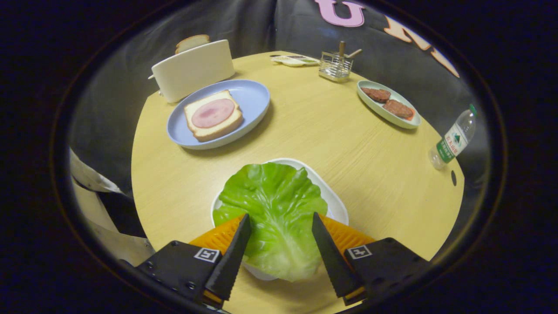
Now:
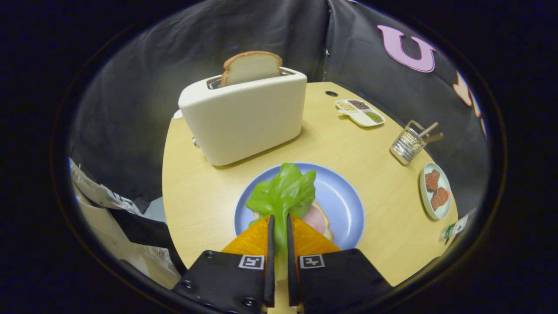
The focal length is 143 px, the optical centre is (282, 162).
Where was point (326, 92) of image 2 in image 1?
[270, 56]
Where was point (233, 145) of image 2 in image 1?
[183, 85]
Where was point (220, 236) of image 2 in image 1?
[166, 141]
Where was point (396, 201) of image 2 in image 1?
[323, 101]
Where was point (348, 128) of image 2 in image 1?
[280, 69]
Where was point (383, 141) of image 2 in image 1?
[314, 72]
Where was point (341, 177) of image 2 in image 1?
[251, 82]
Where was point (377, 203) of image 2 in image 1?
[297, 101]
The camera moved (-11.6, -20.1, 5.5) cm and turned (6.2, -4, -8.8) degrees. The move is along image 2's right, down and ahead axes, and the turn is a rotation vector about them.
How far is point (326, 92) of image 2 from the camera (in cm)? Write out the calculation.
Match in image 1: (270, 56)
Lens distortion: too large to triangulate
Depth ≈ 51.8 cm
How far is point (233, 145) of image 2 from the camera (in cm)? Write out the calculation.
Match in image 1: (183, 85)
Lens distortion: too large to triangulate
Depth ≈ 23.5 cm
